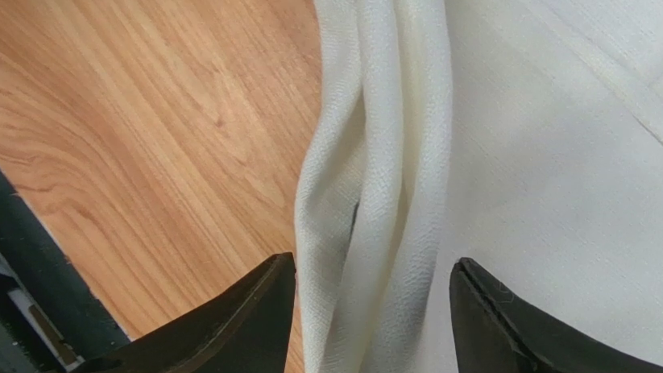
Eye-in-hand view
Along the camera's viewing axis, the point at [132, 154] is 19 cm out.
Along the camera's viewing axis, the point at [569, 118] is 16 cm out.
Along the camera's viewing axis, the point at [258, 90] is 18 cm out.
Along the camera's viewing axis, the point at [493, 163] is 17 cm out.
